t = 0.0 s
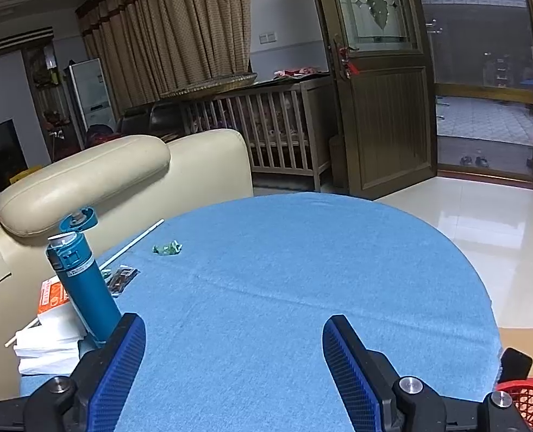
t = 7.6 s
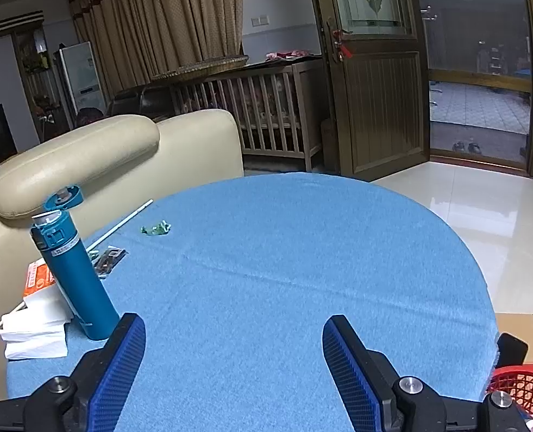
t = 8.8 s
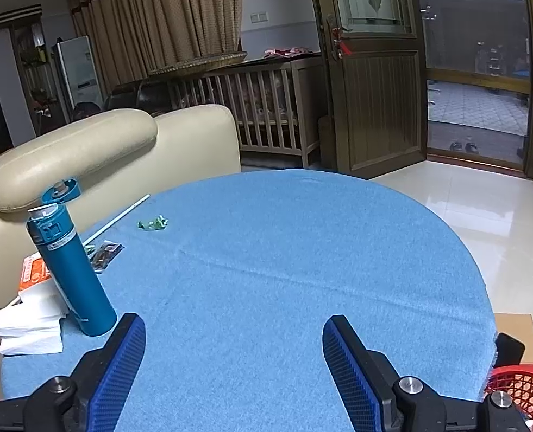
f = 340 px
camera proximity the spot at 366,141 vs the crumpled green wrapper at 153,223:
crumpled green wrapper at 153,223
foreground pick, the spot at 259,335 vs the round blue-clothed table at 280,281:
spot at 259,335
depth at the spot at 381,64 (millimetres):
1951
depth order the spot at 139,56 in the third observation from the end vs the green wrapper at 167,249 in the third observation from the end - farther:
spot at 139,56 in the third observation from the end
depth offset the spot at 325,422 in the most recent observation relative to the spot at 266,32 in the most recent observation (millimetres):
-2379
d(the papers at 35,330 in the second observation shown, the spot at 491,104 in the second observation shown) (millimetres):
3069
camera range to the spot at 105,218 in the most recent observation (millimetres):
811
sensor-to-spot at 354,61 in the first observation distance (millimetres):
1820
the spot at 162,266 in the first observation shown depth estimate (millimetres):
709
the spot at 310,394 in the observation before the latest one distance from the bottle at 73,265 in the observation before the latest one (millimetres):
346
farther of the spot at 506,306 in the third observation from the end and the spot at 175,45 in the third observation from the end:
spot at 175,45 in the third observation from the end
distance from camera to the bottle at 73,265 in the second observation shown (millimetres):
396
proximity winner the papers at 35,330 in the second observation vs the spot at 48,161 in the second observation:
papers at 35,330 in the second observation
